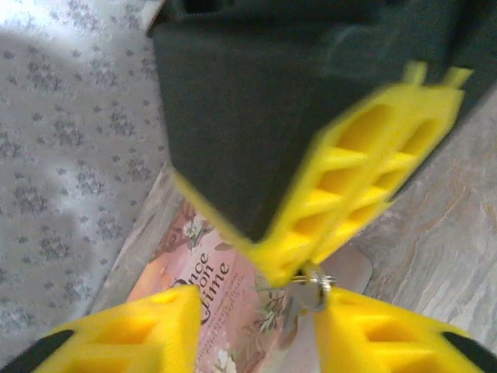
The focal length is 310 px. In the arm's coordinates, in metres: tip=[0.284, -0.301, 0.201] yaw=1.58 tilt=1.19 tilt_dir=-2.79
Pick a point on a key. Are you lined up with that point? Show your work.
Key: at (311, 281)
Where the gripper would land if it went straight down: (426, 356)
Offset right in the image ≈ 0.022 m (measured in the arm's xy plane; from this camera angle, the point appears left of the landing spot)
Offset up in the image ≈ 0.001 m
Image right, in the arm's axes = (cos(yaw), sin(yaw)) = (cos(1.58), sin(1.58)) = (-0.009, 1.000)
Image up, in the arm's axes = (-sin(yaw), cos(yaw)) = (-1.000, -0.009)
Move = offset right × image right + offset up × image up = 0.022 × (-0.009, 1.000) + 0.001 × (-1.000, -0.009) = (-0.001, 0.022) m
Target = tip + move = (0.284, -0.301) + (-0.001, 0.022) = (0.283, -0.279) m
Distance to move = √((-0.001)² + 0.022²) = 0.022 m
Lined up (within 0.02 m)? 0.022 ≥ 0.02, so no
